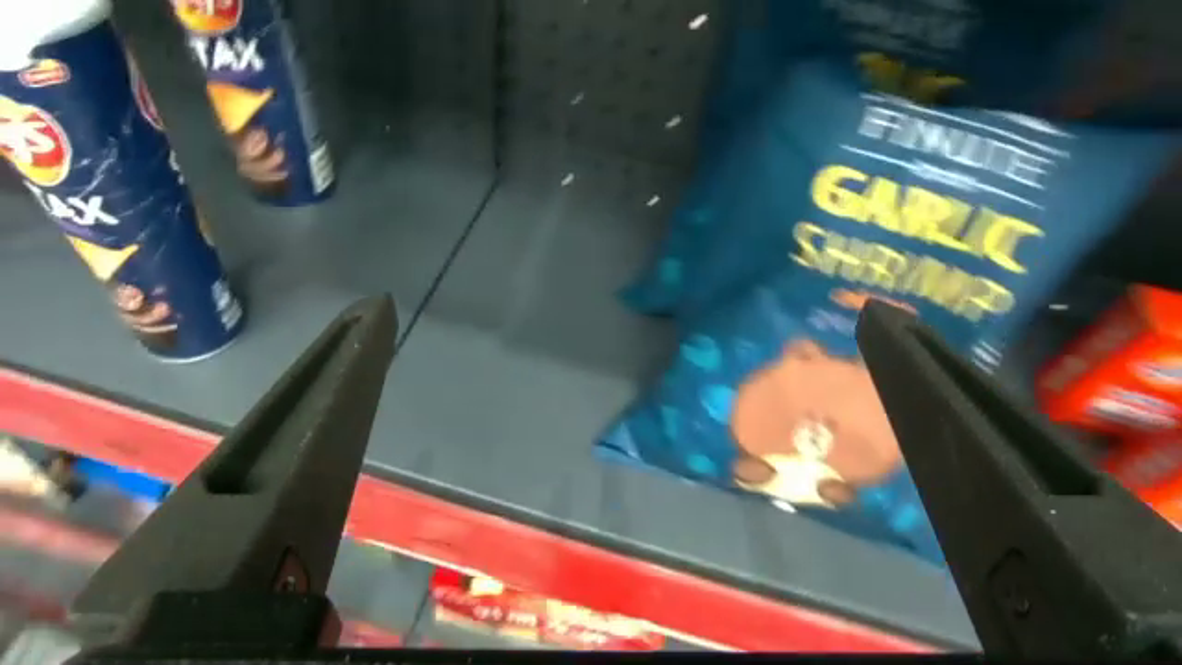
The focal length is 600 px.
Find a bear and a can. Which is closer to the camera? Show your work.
Bear: at (809, 425), depth ≈ 29.6 cm
Can: at (235, 28), depth ≈ 36.9 cm
Compare the depths: 29.6 < 36.9
Closer to the camera: bear
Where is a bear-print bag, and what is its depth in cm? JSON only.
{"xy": [909, 204], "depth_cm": 28.8}
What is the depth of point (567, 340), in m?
0.419
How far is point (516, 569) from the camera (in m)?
0.343
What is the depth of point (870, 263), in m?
0.305
